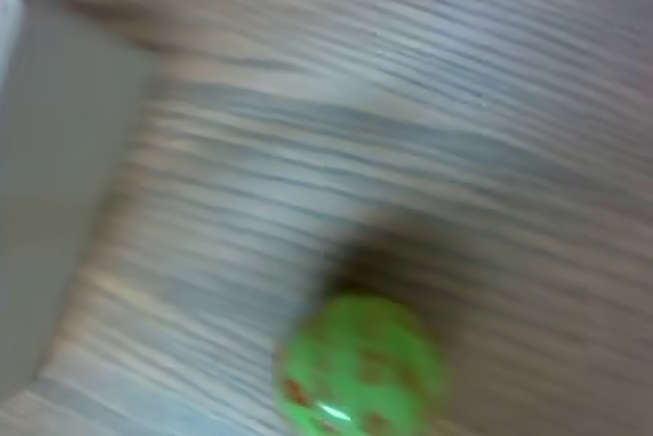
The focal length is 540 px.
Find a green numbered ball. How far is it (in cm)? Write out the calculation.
Pixel: (364, 379)
Opposite edges: (299, 434), (422, 327)
Size in the image = sqrt((422 - 299)^2 + (434 - 327)^2) = 163 px
Actual size ≈ 6.1 cm
Depth = focal length * actual size / size in the image = 540 * 6.1 / 163 = 20.2 cm
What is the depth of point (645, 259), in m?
0.21
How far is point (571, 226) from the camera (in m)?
0.22
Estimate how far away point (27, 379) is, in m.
0.28
